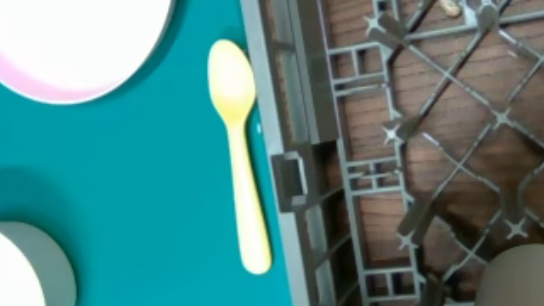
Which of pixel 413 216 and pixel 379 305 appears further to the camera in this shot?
pixel 379 305

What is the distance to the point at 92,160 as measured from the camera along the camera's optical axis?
439 millimetres

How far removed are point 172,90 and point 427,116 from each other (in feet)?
0.594

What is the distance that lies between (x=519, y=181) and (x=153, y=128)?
0.255 meters

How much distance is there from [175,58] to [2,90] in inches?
5.99

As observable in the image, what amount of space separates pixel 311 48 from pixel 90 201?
22.2cm

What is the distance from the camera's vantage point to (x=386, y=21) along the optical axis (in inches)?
11.87

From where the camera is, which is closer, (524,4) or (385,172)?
(524,4)

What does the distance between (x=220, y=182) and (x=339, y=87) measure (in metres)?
0.112

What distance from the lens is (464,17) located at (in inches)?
12.54

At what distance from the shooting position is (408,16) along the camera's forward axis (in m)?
0.330

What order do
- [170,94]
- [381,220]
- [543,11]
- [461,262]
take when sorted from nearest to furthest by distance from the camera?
[543,11] → [461,262] → [381,220] → [170,94]

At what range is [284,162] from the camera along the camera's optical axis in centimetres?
27.7

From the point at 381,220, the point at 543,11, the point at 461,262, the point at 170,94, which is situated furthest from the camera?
the point at 170,94

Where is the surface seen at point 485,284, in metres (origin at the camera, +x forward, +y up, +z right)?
(0.291, -0.074, 0.119)

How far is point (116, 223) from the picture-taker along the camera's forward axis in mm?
438

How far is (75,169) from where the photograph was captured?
44.6 centimetres

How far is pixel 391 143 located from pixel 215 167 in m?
0.130

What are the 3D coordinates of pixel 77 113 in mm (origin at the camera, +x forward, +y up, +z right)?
(440, 29, -142)

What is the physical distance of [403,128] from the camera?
334 millimetres

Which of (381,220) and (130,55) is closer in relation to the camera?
(381,220)

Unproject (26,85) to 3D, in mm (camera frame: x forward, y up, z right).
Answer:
(433, 48, -174)

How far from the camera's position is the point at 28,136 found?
45.9 cm
